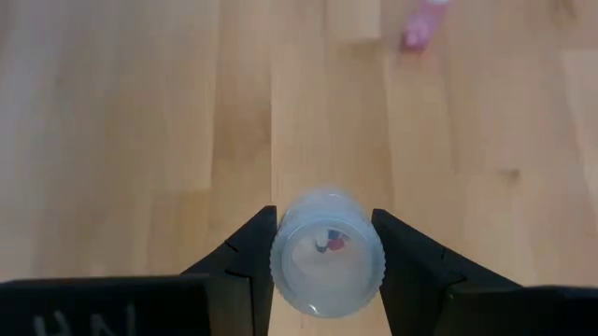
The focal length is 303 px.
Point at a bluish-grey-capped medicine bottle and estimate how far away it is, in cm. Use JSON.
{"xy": [326, 263], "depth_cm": 8.8}
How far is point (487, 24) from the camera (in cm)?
25.0
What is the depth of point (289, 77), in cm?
25.1
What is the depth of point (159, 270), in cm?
22.7
